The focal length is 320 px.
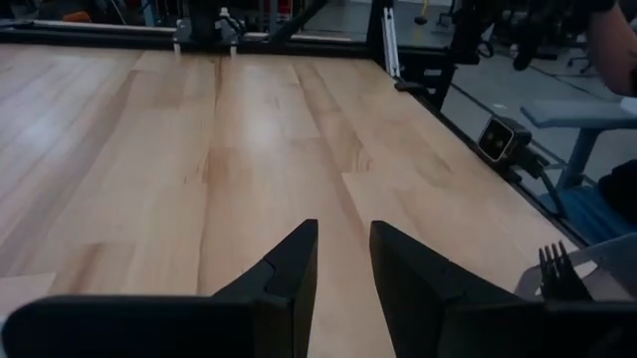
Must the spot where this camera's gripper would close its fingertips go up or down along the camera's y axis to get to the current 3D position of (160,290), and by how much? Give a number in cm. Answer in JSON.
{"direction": "down", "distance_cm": 5.6}

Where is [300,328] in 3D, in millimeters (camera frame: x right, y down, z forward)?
(-4, 32, 69)

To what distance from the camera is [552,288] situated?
16.4 centimetres

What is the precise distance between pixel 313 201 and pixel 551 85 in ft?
14.35

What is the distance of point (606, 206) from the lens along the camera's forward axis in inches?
22.19

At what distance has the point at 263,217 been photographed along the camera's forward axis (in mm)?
288

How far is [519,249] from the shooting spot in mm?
289

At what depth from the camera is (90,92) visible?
448mm

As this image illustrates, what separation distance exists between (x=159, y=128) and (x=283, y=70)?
0.967 ft

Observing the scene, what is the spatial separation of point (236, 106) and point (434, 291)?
445 millimetres

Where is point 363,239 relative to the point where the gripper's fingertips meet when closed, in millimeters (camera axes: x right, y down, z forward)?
(27, 30, 170)

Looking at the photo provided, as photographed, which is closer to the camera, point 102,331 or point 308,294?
point 102,331

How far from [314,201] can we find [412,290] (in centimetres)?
24.3

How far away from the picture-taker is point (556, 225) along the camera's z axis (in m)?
0.32

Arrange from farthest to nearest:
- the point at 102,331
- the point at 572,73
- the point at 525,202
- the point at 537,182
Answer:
the point at 572,73, the point at 537,182, the point at 525,202, the point at 102,331

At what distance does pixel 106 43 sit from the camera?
0.61 m

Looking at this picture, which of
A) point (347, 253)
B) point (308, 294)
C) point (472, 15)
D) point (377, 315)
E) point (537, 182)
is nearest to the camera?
point (308, 294)

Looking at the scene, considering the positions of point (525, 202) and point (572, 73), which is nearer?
point (525, 202)

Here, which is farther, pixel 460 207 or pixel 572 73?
pixel 572 73

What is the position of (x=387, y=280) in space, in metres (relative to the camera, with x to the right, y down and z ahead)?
(0.018, 0.027, 0.087)

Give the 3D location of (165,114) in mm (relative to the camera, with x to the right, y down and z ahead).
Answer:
(-203, -88, 421)

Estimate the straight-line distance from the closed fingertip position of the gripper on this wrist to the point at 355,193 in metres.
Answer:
0.22

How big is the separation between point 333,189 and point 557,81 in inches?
181.28

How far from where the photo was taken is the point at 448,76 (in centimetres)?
78.8

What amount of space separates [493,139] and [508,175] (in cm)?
4.8

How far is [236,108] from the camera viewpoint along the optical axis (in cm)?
45.7

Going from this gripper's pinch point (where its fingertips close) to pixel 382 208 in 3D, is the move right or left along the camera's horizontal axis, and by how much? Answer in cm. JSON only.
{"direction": "right", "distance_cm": 5.0}
